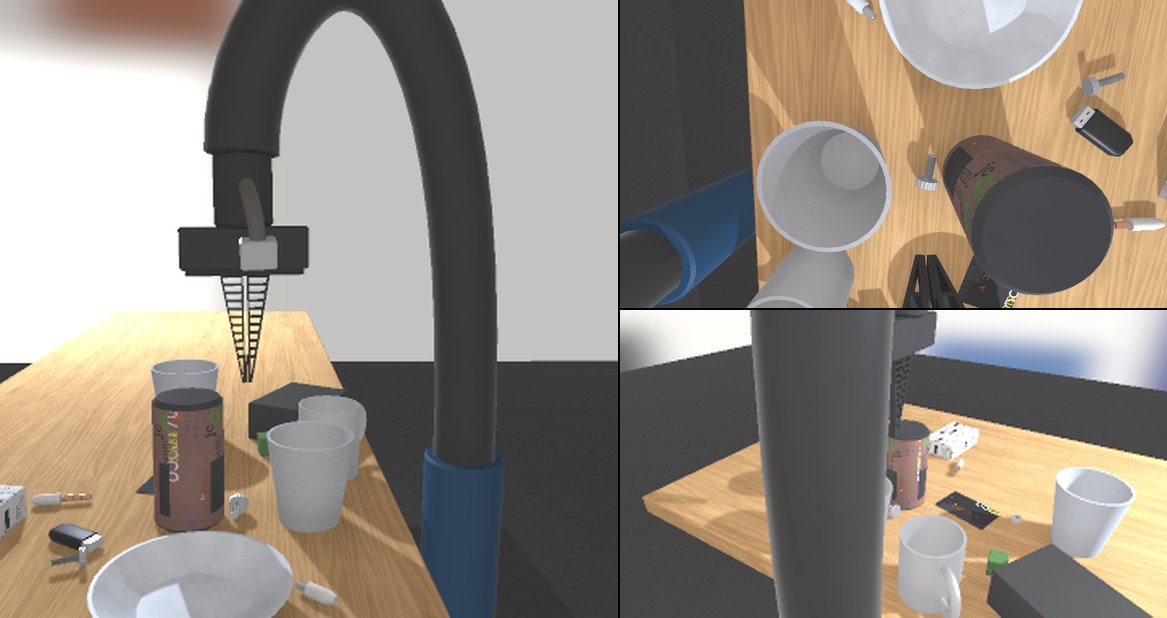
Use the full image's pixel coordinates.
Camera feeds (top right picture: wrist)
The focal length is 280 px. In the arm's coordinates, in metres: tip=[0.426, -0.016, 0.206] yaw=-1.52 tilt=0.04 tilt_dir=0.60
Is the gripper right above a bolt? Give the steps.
Bolt: pixel (928, 177)
Where the gripper would land: (917, 183)
Offset right in the picture ~ 0.009 m
Offset up in the picture ~ 0.006 m
Picture right, in the arm's axes = (cos(yaw), sin(yaw)) = (cos(-1.52), sin(-1.52)) = (0.051, -0.999)
Picture up, in the arm's axes = (-sin(yaw), cos(yaw)) = (0.999, 0.051)
Move = offset right * picture right + offset up * picture up = 0.009 * (0.051, -0.999) + 0.006 * (0.999, 0.051) = (0.006, -0.009) m
Goal = tip + move = (0.426, -0.016) + (0.006, -0.009) = (0.432, -0.025) m
Distance to move = sqrt(0.006**2 + (-0.009)**2) = 0.011 m
Lined up (within 0.02 m)? 0.011 < 0.02, so yes
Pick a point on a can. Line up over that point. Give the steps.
Can: pixel (1026, 215)
Where the gripper would land: (917, 183)
Offset right in the picture ~ 0.046 m
Offset up in the picture ~ 0.018 m, ignoring height (the point only appears below the landing spot because of the viewpoint)
Picture right, in the arm's axes = (cos(yaw), sin(yaw)) = (cos(-1.52), sin(-1.52)) = (0.051, -0.999)
Picture up, in the arm's axes = (-sin(yaw), cos(yaw)) = (0.999, 0.051)
Move = offset right * picture right + offset up * picture up = 0.046 * (0.051, -0.999) + 0.018 * (0.999, 0.051) = (0.020, -0.045) m
Goal = tip + move = (0.426, -0.016) + (0.020, -0.045) = (0.446, -0.061) m
Distance to move = sqrt(0.020**2 + (-0.045)**2) = 0.049 m
Already lined up (within 0.02 m)? 0.049 >= 0.02, so no
